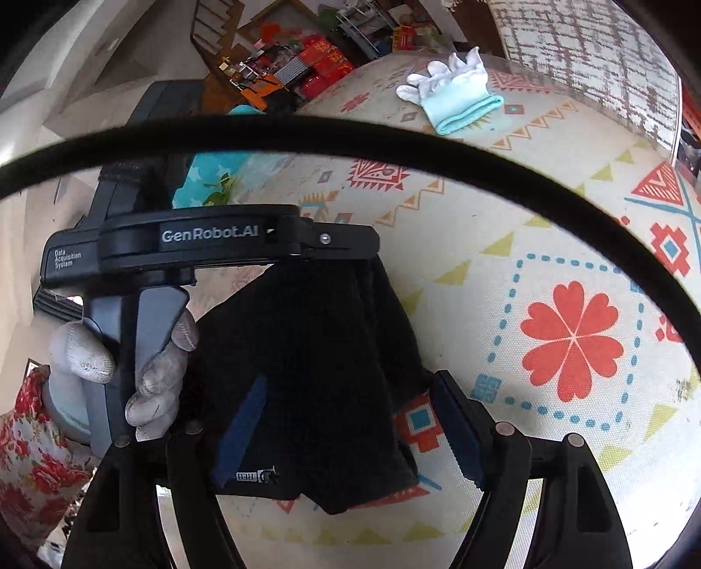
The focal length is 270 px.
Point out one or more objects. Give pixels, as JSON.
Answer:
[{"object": "worn white knit glove", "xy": [164, 379]}]

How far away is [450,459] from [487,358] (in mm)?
50

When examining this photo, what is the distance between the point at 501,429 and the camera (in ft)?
0.224

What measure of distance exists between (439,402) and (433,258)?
85mm

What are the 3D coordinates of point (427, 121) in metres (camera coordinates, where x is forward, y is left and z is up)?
(0.207, -0.078, 0.171)

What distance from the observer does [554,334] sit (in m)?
0.093

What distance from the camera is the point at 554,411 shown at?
0.081m

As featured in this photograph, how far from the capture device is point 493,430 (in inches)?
2.74

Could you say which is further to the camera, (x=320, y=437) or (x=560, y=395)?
(x=320, y=437)

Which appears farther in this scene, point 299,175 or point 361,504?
point 299,175

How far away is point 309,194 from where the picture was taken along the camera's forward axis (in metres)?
0.280

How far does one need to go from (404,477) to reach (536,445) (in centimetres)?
6.4

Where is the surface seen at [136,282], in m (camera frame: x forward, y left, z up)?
(0.074, 0.074, 0.006)

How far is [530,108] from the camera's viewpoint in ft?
0.453

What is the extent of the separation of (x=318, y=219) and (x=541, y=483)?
0.843 ft

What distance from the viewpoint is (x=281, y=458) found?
0.128m

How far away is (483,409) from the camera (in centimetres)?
8.2

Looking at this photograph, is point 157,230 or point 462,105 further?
point 462,105
